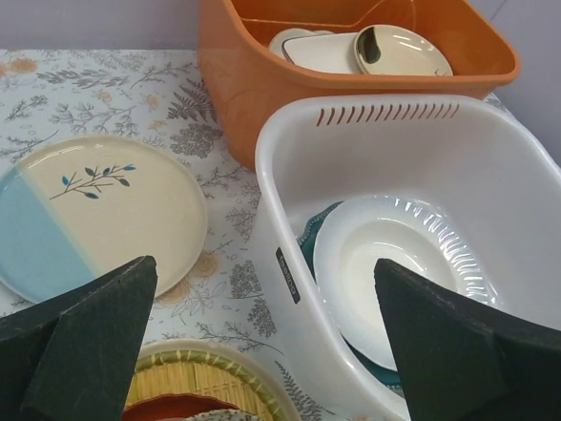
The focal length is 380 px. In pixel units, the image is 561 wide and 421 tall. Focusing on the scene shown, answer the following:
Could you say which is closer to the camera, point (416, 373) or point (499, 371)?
point (499, 371)

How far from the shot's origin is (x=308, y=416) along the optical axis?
0.330m

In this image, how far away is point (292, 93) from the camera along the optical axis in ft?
1.140

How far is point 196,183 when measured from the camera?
0.418 metres

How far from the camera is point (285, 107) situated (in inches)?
12.81

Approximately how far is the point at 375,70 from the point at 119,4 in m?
0.358

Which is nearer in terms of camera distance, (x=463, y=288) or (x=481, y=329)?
(x=481, y=329)

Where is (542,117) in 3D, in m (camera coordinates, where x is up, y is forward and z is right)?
(0.182, 0.751, 0.516)

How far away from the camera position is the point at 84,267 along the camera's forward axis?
1.105ft

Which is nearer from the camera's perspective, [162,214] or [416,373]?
[416,373]

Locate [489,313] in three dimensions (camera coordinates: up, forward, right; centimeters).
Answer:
(-2.5, 9.0, 5.1)

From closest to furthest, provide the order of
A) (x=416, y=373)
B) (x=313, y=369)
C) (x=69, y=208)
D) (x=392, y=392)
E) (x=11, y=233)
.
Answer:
(x=416, y=373) < (x=392, y=392) < (x=313, y=369) < (x=11, y=233) < (x=69, y=208)

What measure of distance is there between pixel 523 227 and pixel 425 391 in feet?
1.342

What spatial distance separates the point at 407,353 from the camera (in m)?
0.116

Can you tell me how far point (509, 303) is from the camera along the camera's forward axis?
0.446 meters

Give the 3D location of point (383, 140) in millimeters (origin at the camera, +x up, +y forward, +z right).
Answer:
(75, 411, 111)

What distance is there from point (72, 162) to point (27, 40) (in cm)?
22.3

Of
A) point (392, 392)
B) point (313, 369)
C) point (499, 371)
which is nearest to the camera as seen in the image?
point (499, 371)

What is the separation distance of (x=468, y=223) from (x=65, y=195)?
47.6 centimetres

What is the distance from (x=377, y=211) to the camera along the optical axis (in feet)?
1.307

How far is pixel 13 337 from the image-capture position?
0.219 ft

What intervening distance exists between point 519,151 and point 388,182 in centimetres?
14.7

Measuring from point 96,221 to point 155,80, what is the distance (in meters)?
0.240
